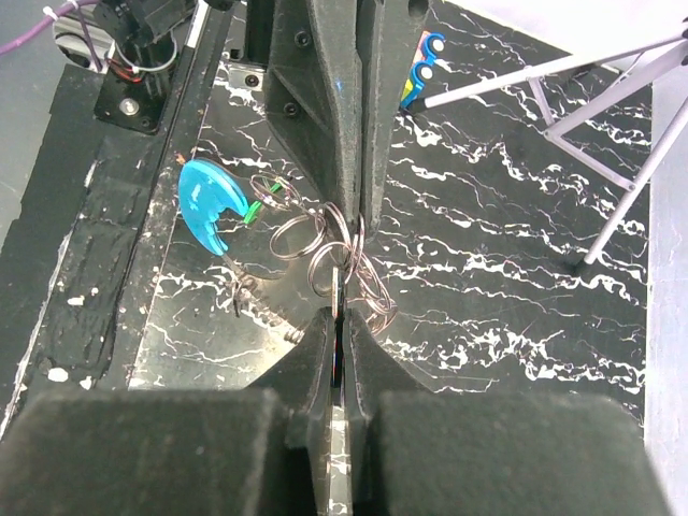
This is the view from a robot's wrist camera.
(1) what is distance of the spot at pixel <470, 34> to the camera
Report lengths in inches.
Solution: The distance from the camera to the spot at pixel <470, 34> is 25 in.
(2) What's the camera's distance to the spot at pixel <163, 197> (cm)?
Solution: Seen from the camera, the spot at pixel <163, 197> lies at a depth of 49 cm.
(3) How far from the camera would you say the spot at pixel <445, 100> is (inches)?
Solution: The z-distance from the camera to the spot at pixel <445, 100> is 22 in.
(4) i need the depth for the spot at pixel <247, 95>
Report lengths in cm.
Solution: The spot at pixel <247, 95> appears at a camera distance of 53 cm.
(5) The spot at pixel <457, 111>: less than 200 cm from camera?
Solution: Yes.
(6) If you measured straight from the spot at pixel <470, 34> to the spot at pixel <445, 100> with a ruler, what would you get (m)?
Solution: The actual distance between the spot at pixel <470, 34> and the spot at pixel <445, 100> is close to 0.18 m.
